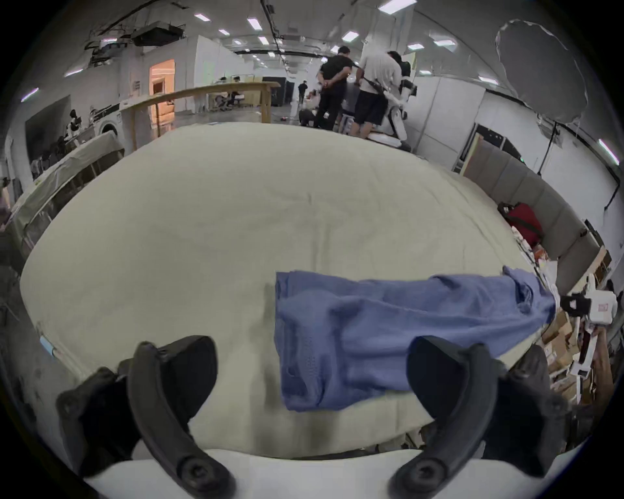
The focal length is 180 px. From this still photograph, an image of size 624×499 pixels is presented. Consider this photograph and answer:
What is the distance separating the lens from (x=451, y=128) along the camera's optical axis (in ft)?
6.298

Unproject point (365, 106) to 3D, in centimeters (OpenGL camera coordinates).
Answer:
(71.2, 193.9, -193.0)

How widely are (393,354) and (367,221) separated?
0.694 ft

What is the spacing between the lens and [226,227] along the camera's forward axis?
23.6 cm

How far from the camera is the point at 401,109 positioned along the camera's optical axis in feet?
6.064

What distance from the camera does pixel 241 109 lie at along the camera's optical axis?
190.73 inches

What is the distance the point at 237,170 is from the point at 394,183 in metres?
0.407

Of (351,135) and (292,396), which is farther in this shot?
(351,135)

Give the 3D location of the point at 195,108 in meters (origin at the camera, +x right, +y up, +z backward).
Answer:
(-3.856, 4.702, -4.108)

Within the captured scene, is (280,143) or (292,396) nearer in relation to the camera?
(292,396)

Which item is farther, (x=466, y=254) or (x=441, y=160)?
(x=441, y=160)

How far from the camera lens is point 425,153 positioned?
260.5 cm

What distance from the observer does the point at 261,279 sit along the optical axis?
188 mm

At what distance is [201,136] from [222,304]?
790 millimetres

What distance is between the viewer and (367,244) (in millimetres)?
255

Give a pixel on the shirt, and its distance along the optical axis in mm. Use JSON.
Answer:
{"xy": [387, 333], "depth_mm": 152}

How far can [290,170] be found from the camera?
0.396 m

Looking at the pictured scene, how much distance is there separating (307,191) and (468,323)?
1.070ft
